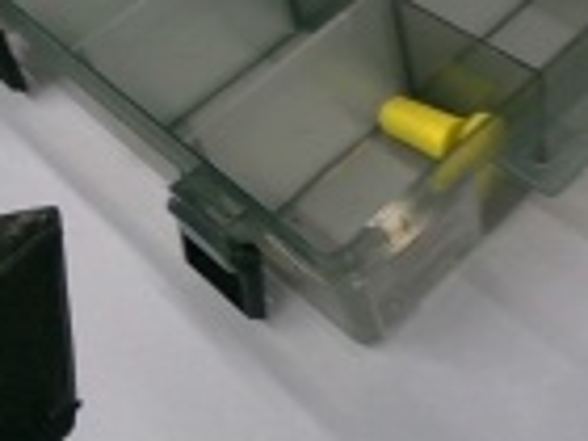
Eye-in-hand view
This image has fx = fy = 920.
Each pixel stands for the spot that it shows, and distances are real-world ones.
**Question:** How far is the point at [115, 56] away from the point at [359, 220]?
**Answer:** Approximately 7.5 cm

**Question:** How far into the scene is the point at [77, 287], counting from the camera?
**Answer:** Approximately 24.4 cm

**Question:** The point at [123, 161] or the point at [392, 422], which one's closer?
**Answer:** The point at [392, 422]

